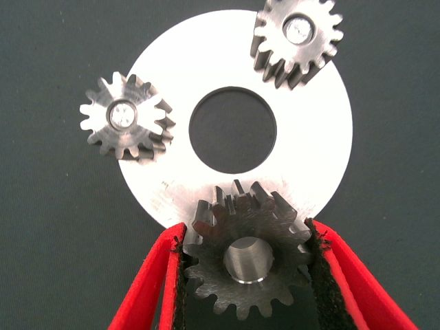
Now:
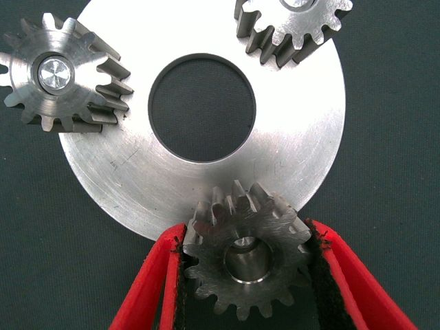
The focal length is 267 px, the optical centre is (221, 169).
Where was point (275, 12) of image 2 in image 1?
[284, 48]
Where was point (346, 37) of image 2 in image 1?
[344, 58]
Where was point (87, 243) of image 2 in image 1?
[146, 253]
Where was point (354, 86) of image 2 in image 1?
[357, 96]
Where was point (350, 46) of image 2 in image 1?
[348, 65]
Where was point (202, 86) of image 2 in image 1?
[230, 112]
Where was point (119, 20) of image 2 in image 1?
[161, 70]
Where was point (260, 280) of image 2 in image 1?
moved
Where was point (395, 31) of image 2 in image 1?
[384, 48]
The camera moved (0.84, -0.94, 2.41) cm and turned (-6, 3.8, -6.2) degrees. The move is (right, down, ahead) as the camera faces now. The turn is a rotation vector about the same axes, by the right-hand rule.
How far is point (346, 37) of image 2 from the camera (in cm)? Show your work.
In image 1: (344, 58)
Lens distortion: small
Corrected for the turn = (344, 58) rotated by (6, -3.8, 6.2) degrees = (341, 41)
Disparity in x = 341 - 346 = -5 px, too small to triangulate
Depth by eye: about 12.5 cm
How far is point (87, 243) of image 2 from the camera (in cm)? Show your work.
In image 1: (146, 253)
Lens distortion: small
Corrected for the turn = (146, 253) rotated by (6, -3.8, 6.2) degrees = (122, 215)
Disparity in x = 122 - 87 = 35 px
Pixels from centre = 122 - 221 = -99 px
Depth = (focal length * move right - pixels from centre * move ahead) / disparity = (267 * 0.84 - (-99) * 2.41) / 35 = (224.28 - (-238.59)) / 35 = 462.87 / 35 = 13.2 cm
